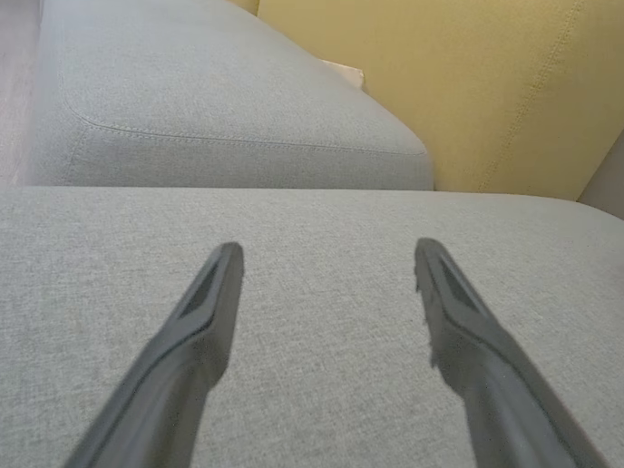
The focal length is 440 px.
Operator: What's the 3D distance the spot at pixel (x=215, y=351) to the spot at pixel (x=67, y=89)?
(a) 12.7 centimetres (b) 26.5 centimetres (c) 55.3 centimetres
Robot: (c)
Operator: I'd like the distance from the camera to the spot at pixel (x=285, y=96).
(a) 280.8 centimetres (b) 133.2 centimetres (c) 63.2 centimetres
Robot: (c)
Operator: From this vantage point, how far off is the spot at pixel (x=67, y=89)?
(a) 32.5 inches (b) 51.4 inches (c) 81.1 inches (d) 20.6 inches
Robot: (d)
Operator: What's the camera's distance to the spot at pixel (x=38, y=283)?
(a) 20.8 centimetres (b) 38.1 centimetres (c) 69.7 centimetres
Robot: (a)
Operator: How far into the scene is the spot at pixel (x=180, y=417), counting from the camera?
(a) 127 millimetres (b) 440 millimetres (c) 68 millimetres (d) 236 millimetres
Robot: (c)
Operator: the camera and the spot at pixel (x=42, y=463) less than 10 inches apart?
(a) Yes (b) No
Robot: (a)
